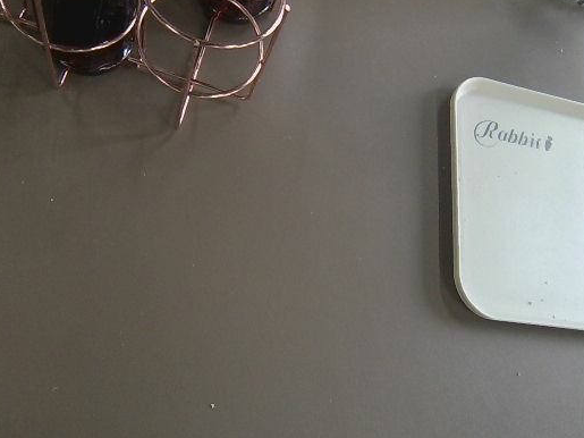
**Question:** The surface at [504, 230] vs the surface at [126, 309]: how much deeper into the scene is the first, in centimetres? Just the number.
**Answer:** 11.1

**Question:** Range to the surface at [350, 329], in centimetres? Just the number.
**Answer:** 39.8

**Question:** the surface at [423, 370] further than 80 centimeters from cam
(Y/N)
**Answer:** N

